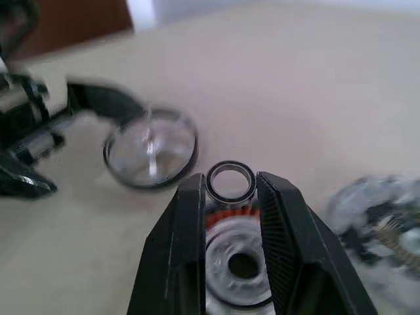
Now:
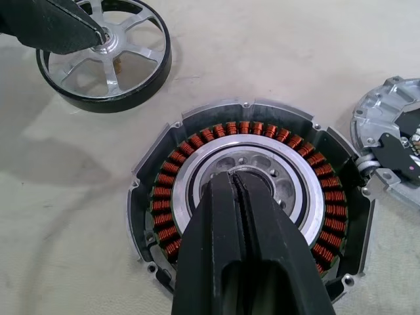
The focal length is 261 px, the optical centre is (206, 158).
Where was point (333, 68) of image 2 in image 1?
[324, 166]
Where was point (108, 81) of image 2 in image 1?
[151, 172]
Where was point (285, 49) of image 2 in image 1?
[286, 149]
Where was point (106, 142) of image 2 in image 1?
[144, 217]
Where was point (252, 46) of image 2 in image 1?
[260, 146]
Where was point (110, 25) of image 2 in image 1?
[156, 133]
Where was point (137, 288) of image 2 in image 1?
out of view
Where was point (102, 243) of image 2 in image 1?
hidden
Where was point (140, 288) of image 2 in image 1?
out of view
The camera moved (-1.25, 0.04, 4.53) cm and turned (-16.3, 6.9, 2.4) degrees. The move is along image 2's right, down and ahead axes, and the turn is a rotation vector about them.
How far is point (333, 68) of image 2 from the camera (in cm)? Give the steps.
Same point in image 1: (324, 166)
Lens distortion: small
Corrected for the turn = (324, 166) rotated by (16.3, -6.9, -2.4) degrees = (290, 87)
Shift in x = 290 − 333 = -43 px
Pixels from centre = 290 − 206 = 84 px
Depth = (focal length × move right − pixels from centre × move ahead) ÷ shift = (261 × (-1.25) − 84 × 4.53) ÷ (-43) = (-326.25 − 380.52) ÷ (-43) = -706.77 ÷ (-43) = 16.4 cm
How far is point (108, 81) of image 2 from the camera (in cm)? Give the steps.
Same point in image 1: (151, 172)
Lens distortion: small
Corrected for the turn = (151, 172) rotated by (16.3, -6.9, -2.4) degrees = (114, 99)
Shift in y = 99 − 81 = 18 px
Pixels from centre = 99 − 158 = -59 px
Depth = (focal length × move down − pixels from centre × move ahead) ÷ shift = (261 × 0.04 − (-59) × 4.53) ÷ 18 = (10.44 − (-267.27)) ÷ 18 = 277.71 ÷ 18 = 15.4 cm
